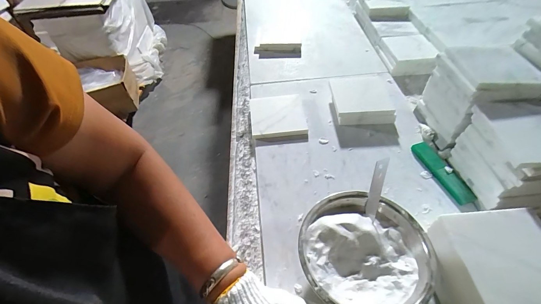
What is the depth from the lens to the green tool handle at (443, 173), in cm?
42.4
